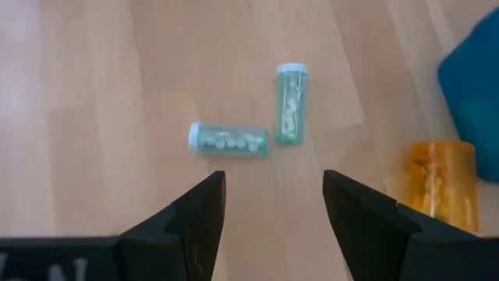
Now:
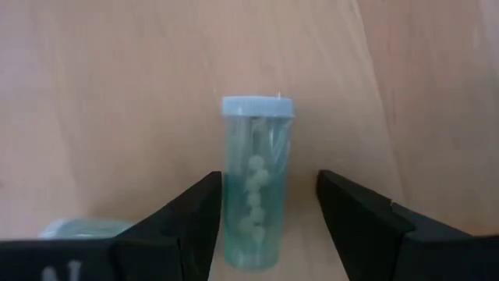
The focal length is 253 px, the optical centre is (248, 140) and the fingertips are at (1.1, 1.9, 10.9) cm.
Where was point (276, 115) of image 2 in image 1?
[299, 70]
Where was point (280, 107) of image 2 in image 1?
[302, 67]
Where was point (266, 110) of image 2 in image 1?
[296, 68]
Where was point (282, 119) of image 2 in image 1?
[302, 73]
